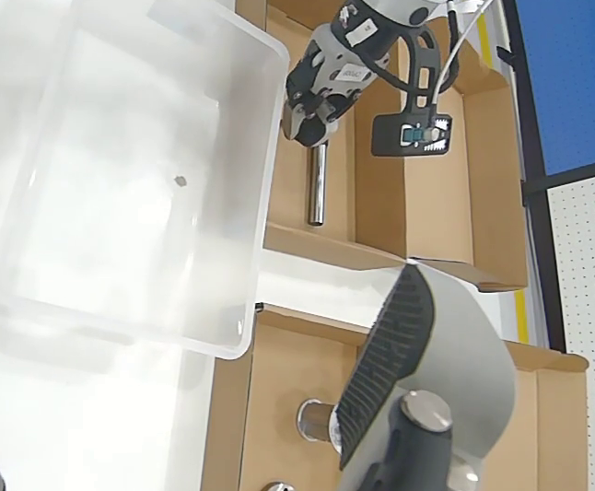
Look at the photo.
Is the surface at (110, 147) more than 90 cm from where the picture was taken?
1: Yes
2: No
2
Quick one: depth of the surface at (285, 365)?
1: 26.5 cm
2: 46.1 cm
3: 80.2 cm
2
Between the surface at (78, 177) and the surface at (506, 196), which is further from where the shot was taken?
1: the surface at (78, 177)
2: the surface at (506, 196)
2
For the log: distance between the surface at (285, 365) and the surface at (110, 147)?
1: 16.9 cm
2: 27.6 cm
2
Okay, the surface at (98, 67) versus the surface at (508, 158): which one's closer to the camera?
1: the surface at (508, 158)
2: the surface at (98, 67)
2
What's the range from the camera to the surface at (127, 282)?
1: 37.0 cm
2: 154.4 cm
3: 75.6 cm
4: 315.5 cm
1
